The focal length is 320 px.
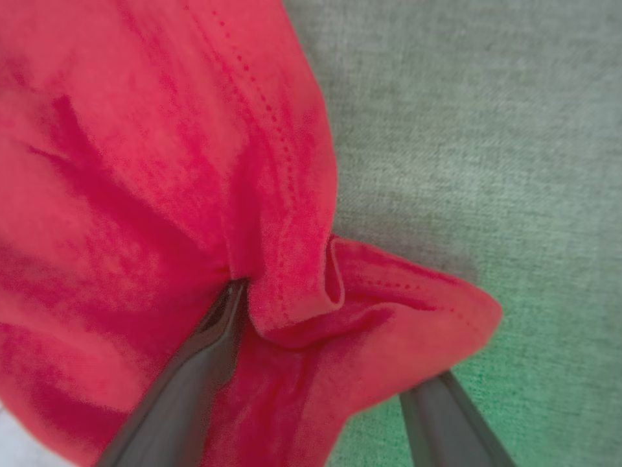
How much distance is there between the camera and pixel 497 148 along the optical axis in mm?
83

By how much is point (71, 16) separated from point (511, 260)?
0.140m

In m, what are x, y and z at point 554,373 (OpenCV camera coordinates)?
(0.067, 0.038, 0.084)

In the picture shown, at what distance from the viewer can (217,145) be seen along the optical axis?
0.090 m

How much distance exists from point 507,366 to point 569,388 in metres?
0.018

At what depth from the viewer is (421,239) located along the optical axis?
0.285ft

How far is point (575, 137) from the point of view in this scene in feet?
0.266

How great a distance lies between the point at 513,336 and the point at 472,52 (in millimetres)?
75

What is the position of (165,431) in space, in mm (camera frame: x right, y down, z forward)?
(-27, 37, 56)

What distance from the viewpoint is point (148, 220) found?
96 millimetres

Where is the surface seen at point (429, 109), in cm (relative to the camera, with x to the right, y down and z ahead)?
(3.1, -3.2, 8.5)

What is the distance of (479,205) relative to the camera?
0.277 feet

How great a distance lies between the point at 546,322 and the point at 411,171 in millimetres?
54

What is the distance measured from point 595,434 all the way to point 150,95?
0.159 metres

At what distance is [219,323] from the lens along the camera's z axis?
3.24 inches

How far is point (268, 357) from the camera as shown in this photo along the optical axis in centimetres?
9.2

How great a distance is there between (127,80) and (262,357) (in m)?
0.089

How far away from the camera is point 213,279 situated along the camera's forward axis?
0.318ft
